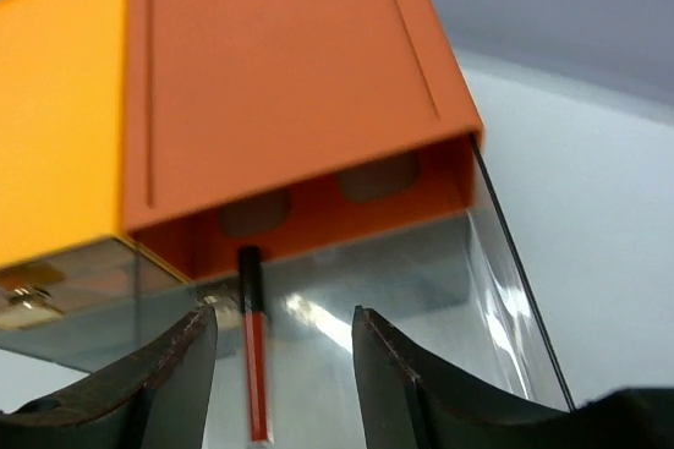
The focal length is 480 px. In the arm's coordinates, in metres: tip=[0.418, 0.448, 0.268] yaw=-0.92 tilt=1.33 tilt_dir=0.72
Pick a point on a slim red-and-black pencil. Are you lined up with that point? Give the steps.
Slim red-and-black pencil: at (255, 350)
Spot straight below the gripper: (306, 342)
Gap right in the picture ≈ -0.044 m
Gap up in the picture ≈ 0.017 m
Picture right, in the arm's axes = (cos(yaw), sin(yaw)) = (cos(-0.92), sin(-0.92)) = (0.606, -0.796)
Picture up, in the arm's axes = (-sin(yaw), cos(yaw)) = (0.796, 0.606)
Move = gap right × picture right + gap up × picture up = -0.044 × (0.606, -0.796) + 0.017 × (0.796, 0.606) = (-0.013, 0.045) m
New position = tip + move = (0.418, 0.448) + (-0.013, 0.045) = (0.405, 0.493) m
Distance to move = √((-0.013)² + 0.045²) = 0.047 m
Lined up (within 0.02 m)? 0.047 ≥ 0.02, so no
